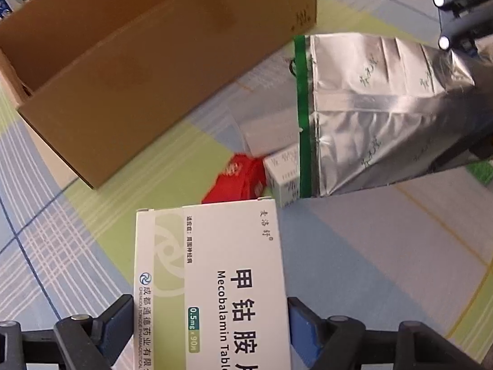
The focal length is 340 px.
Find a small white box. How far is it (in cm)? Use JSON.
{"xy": [282, 179], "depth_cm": 23.8}
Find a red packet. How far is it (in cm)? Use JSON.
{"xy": [240, 178], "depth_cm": 26.0}
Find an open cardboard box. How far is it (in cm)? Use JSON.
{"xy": [150, 47], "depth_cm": 22.9}
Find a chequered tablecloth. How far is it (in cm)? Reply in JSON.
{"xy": [36, 227], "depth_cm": 30.1}
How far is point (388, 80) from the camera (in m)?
0.139
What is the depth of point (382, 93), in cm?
14.0
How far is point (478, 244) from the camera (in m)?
0.220
